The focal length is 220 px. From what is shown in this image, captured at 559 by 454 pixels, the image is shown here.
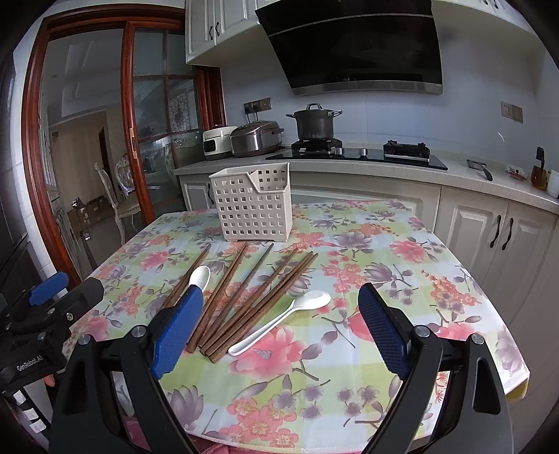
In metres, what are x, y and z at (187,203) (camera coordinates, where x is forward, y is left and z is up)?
(1.443, 0.673, 0.195)

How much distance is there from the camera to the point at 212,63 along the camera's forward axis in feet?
4.250

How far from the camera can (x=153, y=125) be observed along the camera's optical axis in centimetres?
124.9

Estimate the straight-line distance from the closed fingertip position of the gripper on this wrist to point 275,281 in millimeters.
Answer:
206

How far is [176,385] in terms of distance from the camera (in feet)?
0.560

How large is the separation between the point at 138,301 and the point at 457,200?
91.6 cm

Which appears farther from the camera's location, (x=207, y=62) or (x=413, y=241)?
(x=207, y=62)

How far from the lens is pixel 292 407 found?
0.151m

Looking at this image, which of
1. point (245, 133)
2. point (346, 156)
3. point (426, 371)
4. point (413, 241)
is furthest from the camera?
point (245, 133)

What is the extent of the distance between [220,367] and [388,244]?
14.20 inches

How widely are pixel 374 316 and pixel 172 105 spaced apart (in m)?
1.845

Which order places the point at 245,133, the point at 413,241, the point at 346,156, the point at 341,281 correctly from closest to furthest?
the point at 341,281, the point at 413,241, the point at 346,156, the point at 245,133

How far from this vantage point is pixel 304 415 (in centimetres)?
14.3

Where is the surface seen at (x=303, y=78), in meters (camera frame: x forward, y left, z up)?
(1.042, -0.135, 0.903)

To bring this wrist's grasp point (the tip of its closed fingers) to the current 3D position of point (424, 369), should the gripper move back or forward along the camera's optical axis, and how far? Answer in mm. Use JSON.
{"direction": "back", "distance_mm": 82}

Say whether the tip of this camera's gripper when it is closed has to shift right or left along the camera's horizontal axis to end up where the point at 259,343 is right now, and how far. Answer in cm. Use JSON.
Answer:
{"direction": "left", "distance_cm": 2.7}

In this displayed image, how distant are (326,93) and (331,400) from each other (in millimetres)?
1449

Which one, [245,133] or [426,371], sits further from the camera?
[245,133]

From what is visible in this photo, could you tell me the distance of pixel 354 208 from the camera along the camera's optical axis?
575mm

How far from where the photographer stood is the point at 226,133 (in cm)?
133.3

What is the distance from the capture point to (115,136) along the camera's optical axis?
3.424m

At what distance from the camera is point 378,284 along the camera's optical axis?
0.962 ft

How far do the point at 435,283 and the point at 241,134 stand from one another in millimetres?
1212

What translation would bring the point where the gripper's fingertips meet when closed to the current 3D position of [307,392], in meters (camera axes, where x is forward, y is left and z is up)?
(0.036, -0.025, -0.120)

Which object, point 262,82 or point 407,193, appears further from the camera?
point 262,82

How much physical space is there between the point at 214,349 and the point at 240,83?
180.4cm

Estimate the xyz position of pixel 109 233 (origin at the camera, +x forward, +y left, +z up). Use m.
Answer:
(2.725, 2.813, -0.043)
